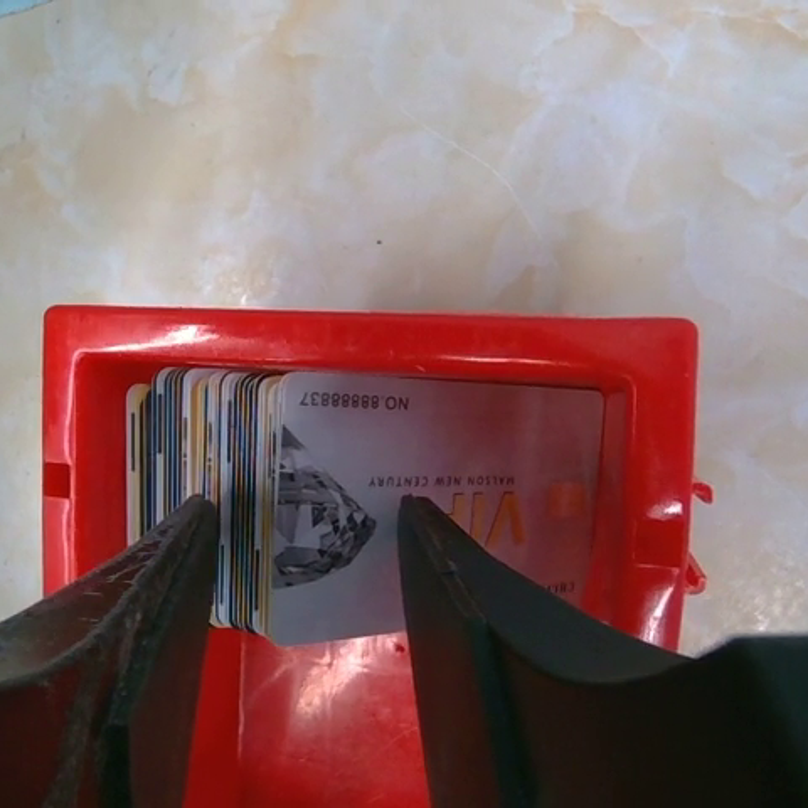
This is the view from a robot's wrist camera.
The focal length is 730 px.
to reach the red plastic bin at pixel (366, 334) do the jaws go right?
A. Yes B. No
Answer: A
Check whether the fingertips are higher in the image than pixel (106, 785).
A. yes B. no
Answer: A
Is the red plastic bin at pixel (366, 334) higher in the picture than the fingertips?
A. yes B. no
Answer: A
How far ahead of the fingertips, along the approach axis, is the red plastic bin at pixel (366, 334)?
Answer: 0.4 in
